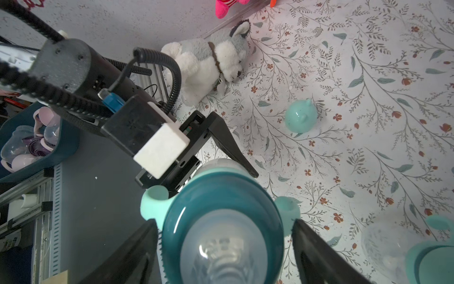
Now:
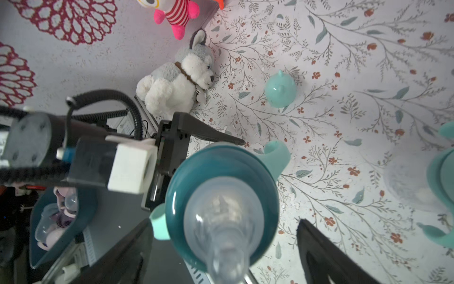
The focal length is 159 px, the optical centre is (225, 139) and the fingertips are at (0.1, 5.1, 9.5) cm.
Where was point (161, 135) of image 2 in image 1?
[189, 124]
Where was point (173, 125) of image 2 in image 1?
[206, 123]
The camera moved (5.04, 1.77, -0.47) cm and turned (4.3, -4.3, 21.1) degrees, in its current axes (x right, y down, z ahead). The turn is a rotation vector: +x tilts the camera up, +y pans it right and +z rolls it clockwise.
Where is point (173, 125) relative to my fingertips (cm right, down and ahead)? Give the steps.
Match in image 1: (206, 123)
Lens distortion: small
Without the rotation = (206, 123) rotated by (-4.3, 4.3, -21.1) degrees = (216, 140)
Disparity in x = 216 − 173 = 43 px
Pixels from centre = 216 − 225 = -9 px
Depth = (focal length × move right − pixels from centre × move ahead) ÷ disparity = (159 × 5.04 − (-9) × (-0.47)) ÷ 43 = (801.36 − 4.23) ÷ 43 = 797.13 ÷ 43 = 18.5 cm
Right of the camera = (x − centre x) × depth ÷ focal length = (173 − 225) × 18.5 ÷ 159 = -6.1 cm
Down from the camera = (y − centre y) × depth ÷ focal length = (125 − 139) × 18.5 ÷ 159 = -1.6 cm
Offset = (right, down, depth) − fingertips = (-6.1, -1.6, 18.5) − (0.1, 5.1, 9.5) = (-6.2, -6.7, 9.0) cm
Between the fingers? no
